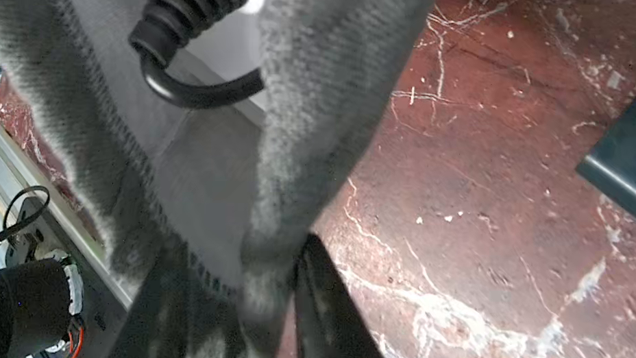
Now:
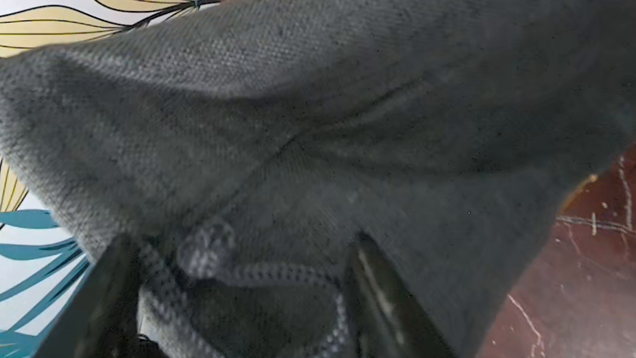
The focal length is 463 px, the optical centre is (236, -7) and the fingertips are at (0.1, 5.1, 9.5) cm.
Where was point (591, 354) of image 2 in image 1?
[395, 196]
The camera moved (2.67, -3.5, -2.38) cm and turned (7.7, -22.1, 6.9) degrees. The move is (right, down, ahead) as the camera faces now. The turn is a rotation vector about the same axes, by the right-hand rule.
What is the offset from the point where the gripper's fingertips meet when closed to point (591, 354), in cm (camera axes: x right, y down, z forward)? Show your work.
Match in image 1: (395, 196)
Lens distortion: small
Without the rotation = (395, 196) rotated by (-7.7, 22.1, -6.9) degrees = (707, 306)
Shift in x = 707 - 591 = 116 px
Pixels from centre = 707 - 236 = 471 px
Depth = (focal length · move right - pixels from centre · move ahead) / shift = (463 · 2.67 - 471 · (-2.38)) / 116 = (1236.21 - (-1120.98)) / 116 = 2357.19 / 116 = 20.3 cm
Right of the camera ≈ 15.7 cm
Down from the camera ≈ 14.8 cm
From the fingertips = (right, down, depth) - fingertips = (15.7, 14.8, 20.3) - (0.1, 5.1, 9.5) = (15.6, 9.7, 10.8) cm
Between the fingers? no
